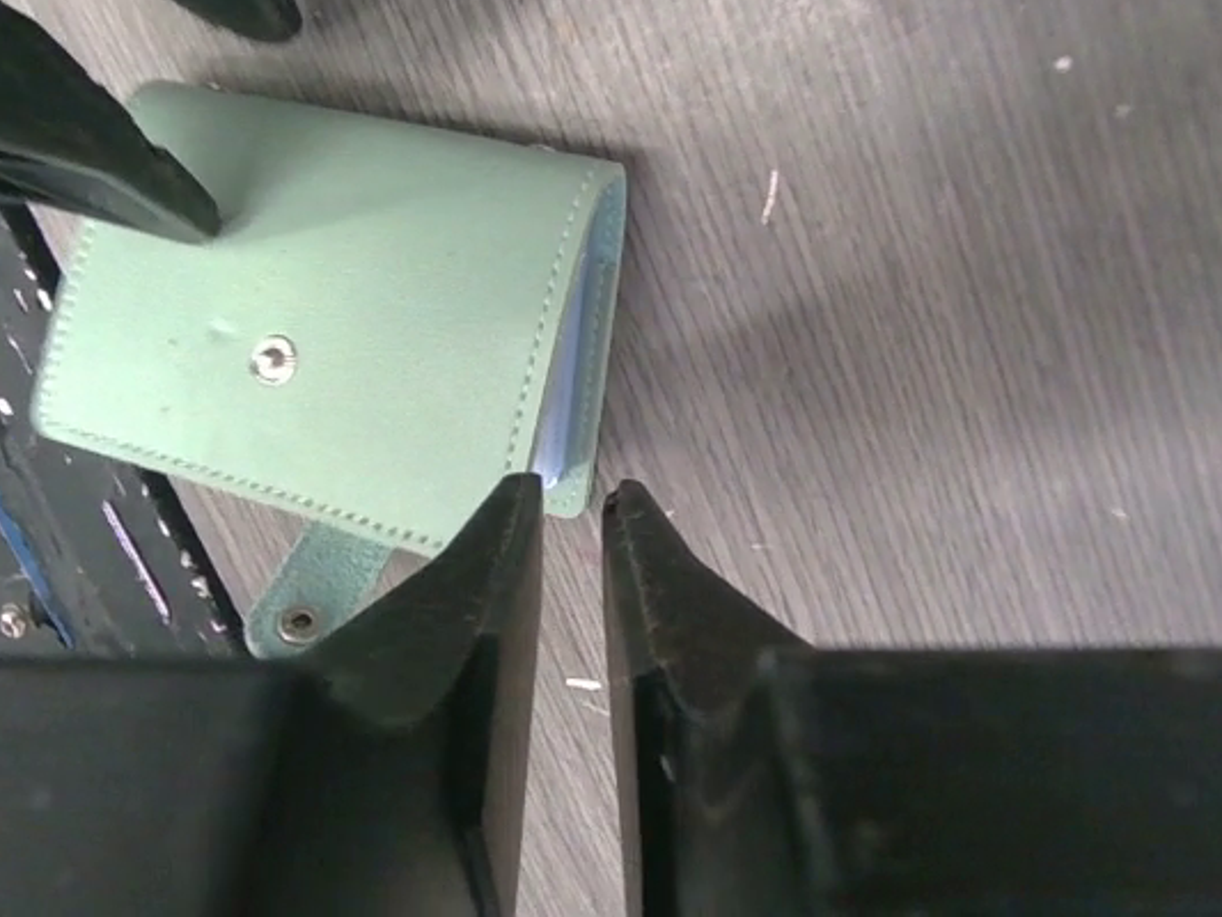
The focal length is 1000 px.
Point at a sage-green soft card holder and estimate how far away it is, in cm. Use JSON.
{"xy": [413, 253], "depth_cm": 17.6}
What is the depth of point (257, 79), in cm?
20.8
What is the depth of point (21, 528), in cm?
29.0
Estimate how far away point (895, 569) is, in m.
0.195
